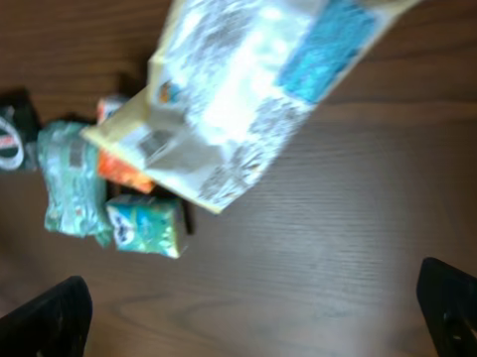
- How much lateral travel brings the tool tip in line with the snack bag at (145,217), in mm?
- I'd say 89 mm left.
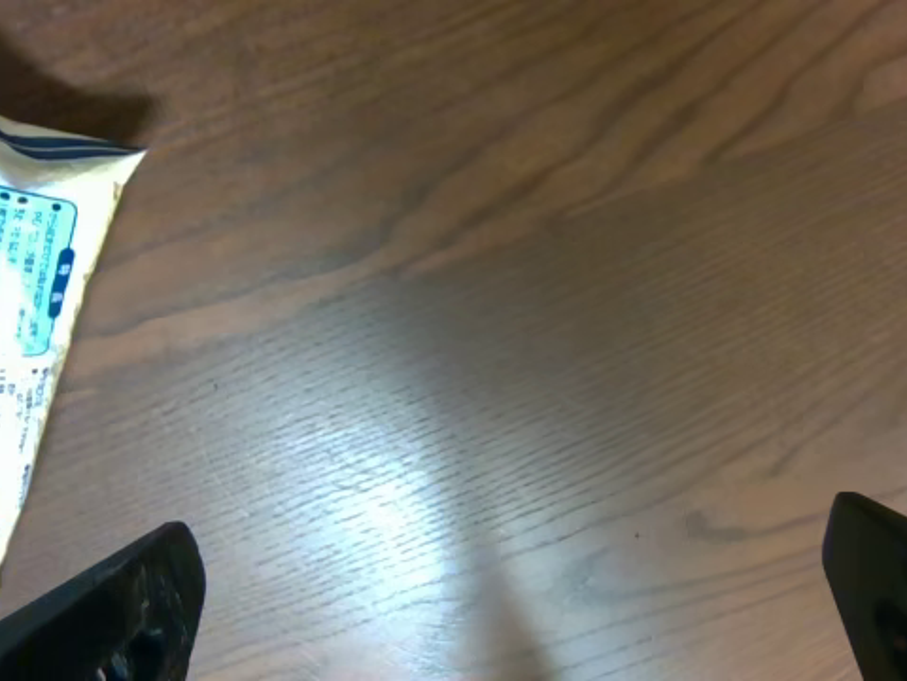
- How much lateral travel brings the tool tip in line with the white pouch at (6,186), in mm?
- I'd say 158 mm left.
